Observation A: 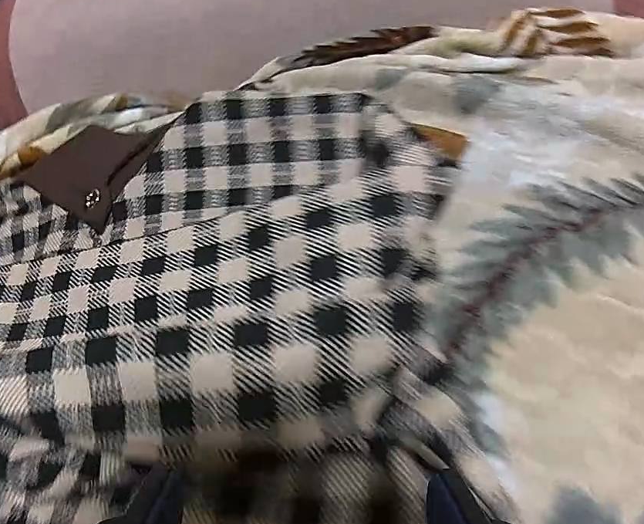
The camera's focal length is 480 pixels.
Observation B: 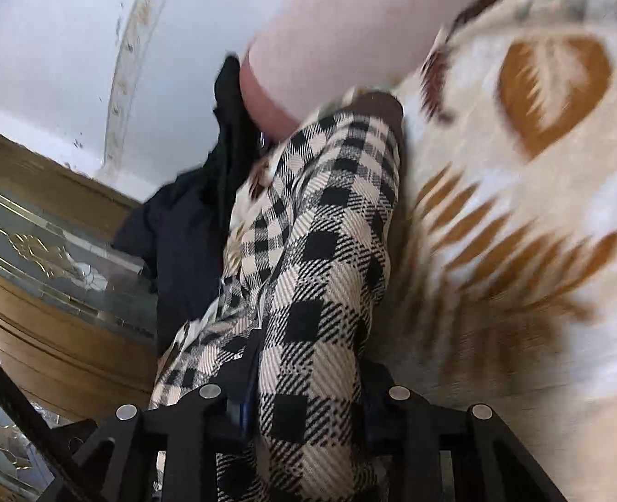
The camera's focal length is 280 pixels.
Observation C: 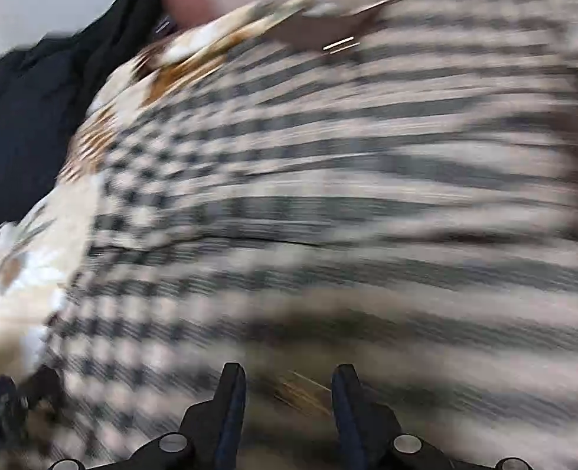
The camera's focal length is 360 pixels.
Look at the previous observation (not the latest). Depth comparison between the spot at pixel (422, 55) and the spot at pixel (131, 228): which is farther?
the spot at pixel (131, 228)
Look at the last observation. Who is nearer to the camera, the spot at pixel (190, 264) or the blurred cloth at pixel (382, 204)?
the blurred cloth at pixel (382, 204)
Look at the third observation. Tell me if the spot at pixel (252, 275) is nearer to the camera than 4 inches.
no
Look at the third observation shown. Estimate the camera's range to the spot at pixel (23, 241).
13.0 inches
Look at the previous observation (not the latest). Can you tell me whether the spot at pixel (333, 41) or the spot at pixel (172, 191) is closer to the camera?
the spot at pixel (333, 41)
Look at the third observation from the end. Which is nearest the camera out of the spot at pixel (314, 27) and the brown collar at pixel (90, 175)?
the brown collar at pixel (90, 175)
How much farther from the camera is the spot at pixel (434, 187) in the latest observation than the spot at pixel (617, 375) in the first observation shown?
1.0 inches
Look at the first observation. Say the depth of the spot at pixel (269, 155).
10.9 inches
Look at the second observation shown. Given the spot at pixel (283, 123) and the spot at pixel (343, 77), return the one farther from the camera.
the spot at pixel (283, 123)
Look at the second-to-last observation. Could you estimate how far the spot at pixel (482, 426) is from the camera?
2.4 inches
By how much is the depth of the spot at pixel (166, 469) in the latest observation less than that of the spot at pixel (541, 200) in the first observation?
6.4 inches
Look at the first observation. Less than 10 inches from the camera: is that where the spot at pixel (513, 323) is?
yes
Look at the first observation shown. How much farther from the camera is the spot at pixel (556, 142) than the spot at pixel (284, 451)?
4.2 inches
